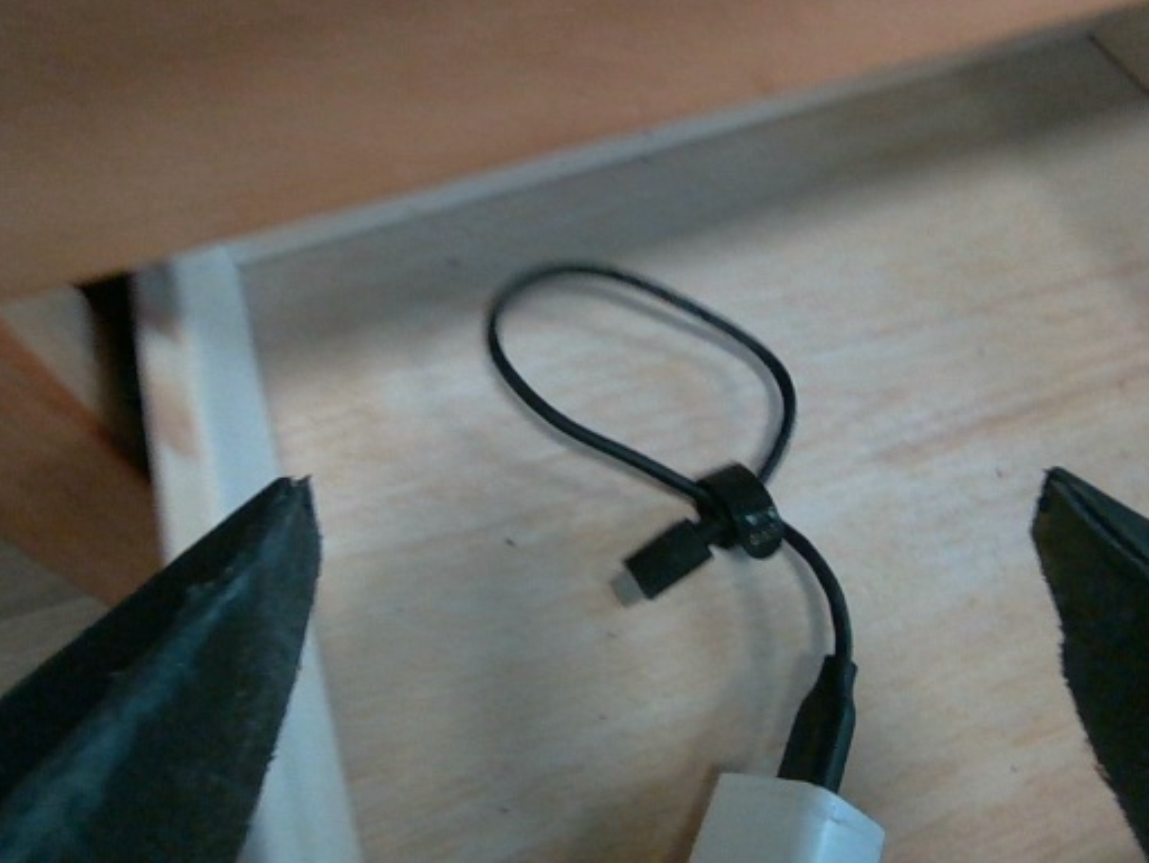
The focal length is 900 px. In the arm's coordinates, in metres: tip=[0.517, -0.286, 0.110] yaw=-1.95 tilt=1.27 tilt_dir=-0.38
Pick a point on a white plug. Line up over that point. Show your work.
White plug: at (762, 819)
Going straight down, the gripper lands at: (608, 842)
Gap right in the image ≈ 0.031 m
Gap up in the image ≈ 0.000 m
Image right, in the arm's axes = (cos(yaw), sin(yaw)) = (cos(-1.95), sin(-1.95)) = (-0.370, -0.929)
Image up, in the arm's axes = (-sin(yaw), cos(yaw)) = (0.929, -0.370)
Move = gap right * image right + gap up * image up = 0.031 * (-0.370, -0.929) + 0.000 * (0.929, -0.370) = (-0.011, -0.029) m
New position = tip + move = (0.517, -0.286) + (-0.011, -0.029) = (0.506, -0.315) m
Distance to move = sqrt((-0.011)^2 + (-0.029)^2) = 0.031 m
Already lined up (within 0.02 m)? 0.031 >= 0.02, so no
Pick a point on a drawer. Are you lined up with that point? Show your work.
Drawer: at (1006, 279)
Going straight down, the gripper lands at: (608, 842)
Gap right in the image ≈ 0.134 m
Gap up in the image ≈ 0.162 m
Image right, in the arm's axes = (cos(yaw), sin(yaw)) = (cos(-1.95), sin(-1.95)) = (-0.370, -0.929)
Image up, in the arm's axes = (-sin(yaw), cos(yaw)) = (0.929, -0.370)
Move = gap right * image right + gap up * image up = 0.134 * (-0.370, -0.929) + 0.162 * (0.929, -0.370) = (0.101, -0.184) m
New position = tip + move = (0.517, -0.286) + (0.101, -0.184) = (0.618, -0.470) m
Distance to move = sqrt(0.101^2 + (-0.184)^2) = 0.210 m
Lined up (within 0.02 m)? 0.210 >= 0.02, so no
